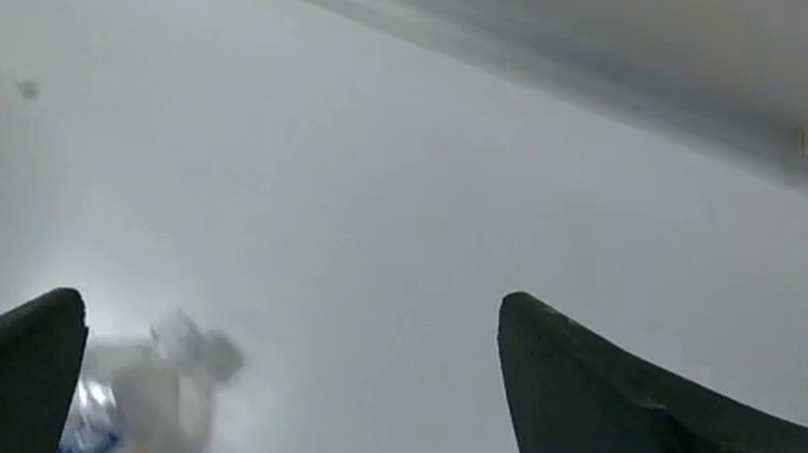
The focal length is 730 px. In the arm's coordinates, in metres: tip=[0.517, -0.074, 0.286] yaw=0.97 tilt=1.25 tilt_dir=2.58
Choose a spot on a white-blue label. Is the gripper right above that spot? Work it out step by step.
White-blue label: at (126, 429)
Where the gripper would land: (359, 425)
Error right in the image ≈ -0.112 m
Error up in the image ≈ -0.006 m
Image right, in the arm's axes = (cos(yaw), sin(yaw)) = (cos(0.97), sin(0.97)) = (0.565, 0.825)
Image up, in the arm's axes = (-sin(yaw), cos(yaw)) = (-0.825, 0.565)
Move = error right × image right + error up × image up = -0.112 × (0.565, 0.825) + (-0.006) × (-0.825, 0.565) = (-0.058, -0.096) m
New position = tip + move = (0.517, -0.074) + (-0.058, -0.096) = (0.459, -0.170) m
Length of the move = √((-0.058)² + (-0.096)²) = 0.112 m
Lined up (within 0.02 m)? 0.112 ≥ 0.02, so no
